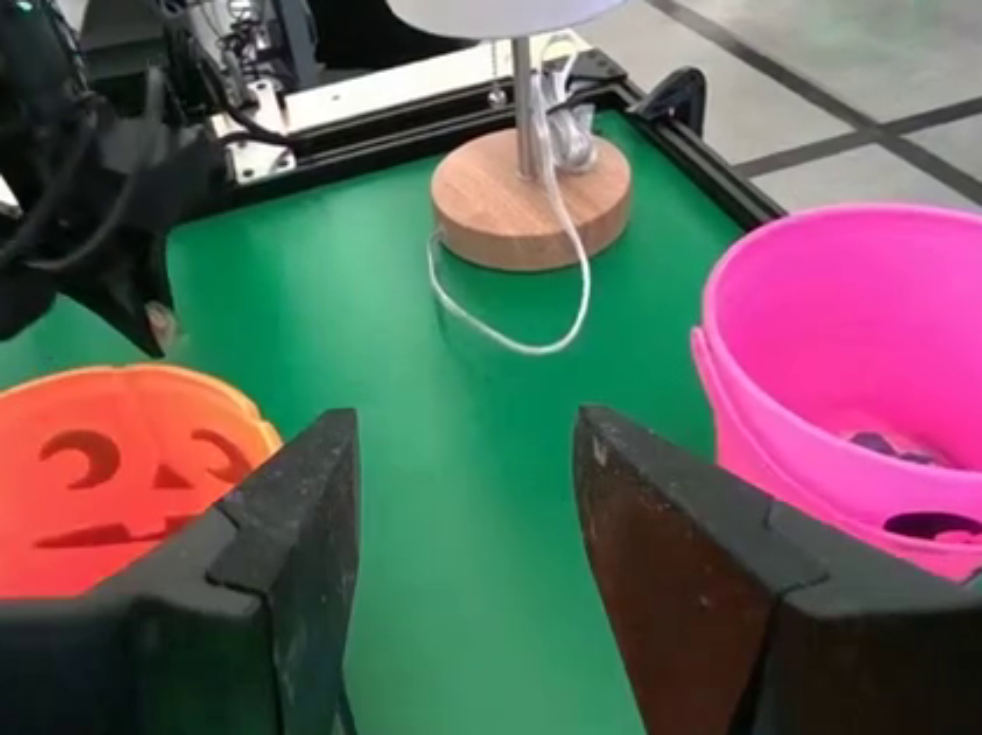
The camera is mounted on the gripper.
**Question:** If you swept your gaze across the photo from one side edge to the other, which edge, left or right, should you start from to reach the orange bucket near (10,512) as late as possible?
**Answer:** right

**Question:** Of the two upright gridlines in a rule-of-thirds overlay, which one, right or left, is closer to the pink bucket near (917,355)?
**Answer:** right

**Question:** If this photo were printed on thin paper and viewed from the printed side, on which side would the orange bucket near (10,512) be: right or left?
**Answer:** left

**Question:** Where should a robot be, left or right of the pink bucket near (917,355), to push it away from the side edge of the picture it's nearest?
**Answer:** right

